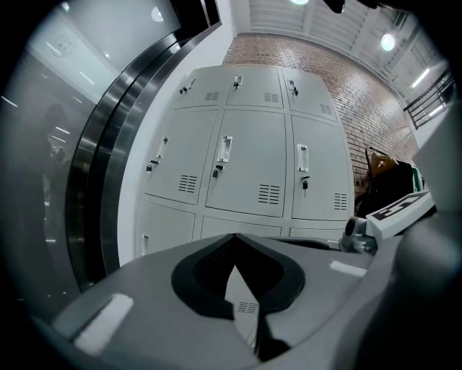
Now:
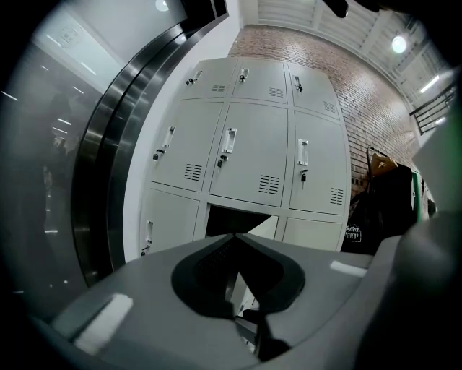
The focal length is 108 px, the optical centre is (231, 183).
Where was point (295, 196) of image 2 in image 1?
[297, 204]
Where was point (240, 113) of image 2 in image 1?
[235, 120]
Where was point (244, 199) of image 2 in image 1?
[243, 210]
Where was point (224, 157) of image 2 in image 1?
[220, 166]
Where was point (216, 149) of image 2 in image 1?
[211, 159]
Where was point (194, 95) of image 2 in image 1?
[188, 103]
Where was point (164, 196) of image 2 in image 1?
[159, 210]
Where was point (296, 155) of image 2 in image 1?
[296, 161]
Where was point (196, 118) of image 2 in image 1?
[190, 127]
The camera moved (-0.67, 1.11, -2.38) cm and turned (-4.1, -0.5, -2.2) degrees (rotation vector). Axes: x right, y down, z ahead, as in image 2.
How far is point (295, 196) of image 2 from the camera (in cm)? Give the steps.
Match in image 1: (297, 204)
Lens distortion: too large to triangulate
Estimated depth ≈ 35.2 cm
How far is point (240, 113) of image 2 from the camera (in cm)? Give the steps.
Match in image 1: (235, 120)
Lens distortion: too large to triangulate
Estimated depth ≈ 41.3 cm
